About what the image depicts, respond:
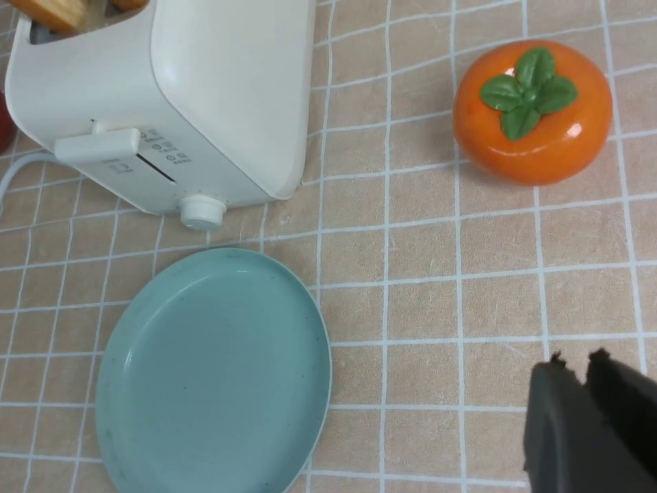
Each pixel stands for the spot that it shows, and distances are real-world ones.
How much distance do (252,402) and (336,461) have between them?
70mm

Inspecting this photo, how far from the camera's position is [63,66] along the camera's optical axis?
0.343 metres

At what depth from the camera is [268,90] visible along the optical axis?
393 millimetres

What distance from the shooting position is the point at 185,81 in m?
0.324

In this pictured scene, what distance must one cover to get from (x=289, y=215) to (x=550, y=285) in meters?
0.189

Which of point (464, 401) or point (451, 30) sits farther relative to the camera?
point (451, 30)

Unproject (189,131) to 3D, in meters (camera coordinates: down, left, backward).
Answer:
(-0.063, 0.077, -0.345)

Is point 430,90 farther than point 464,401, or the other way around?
point 430,90

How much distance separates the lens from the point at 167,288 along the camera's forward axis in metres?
0.464

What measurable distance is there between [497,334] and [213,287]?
0.206 meters

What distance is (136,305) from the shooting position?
1.517 ft

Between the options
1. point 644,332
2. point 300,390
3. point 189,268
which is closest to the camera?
point 644,332

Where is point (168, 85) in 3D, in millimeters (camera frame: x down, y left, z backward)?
(-82, 82, -320)

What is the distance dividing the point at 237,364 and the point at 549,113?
255mm

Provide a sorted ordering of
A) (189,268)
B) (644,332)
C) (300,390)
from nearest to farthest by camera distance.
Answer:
1. (644,332)
2. (300,390)
3. (189,268)

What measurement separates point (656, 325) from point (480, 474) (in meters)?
0.125

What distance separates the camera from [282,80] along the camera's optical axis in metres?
0.410

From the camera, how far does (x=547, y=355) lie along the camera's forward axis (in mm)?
350

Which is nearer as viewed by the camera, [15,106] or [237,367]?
[15,106]

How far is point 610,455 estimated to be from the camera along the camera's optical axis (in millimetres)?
82

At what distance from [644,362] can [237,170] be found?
25.5cm

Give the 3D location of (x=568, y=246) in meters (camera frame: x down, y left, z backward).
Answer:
(0.000, -0.141, -0.364)

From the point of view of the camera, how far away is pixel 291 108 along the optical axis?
0.421 meters
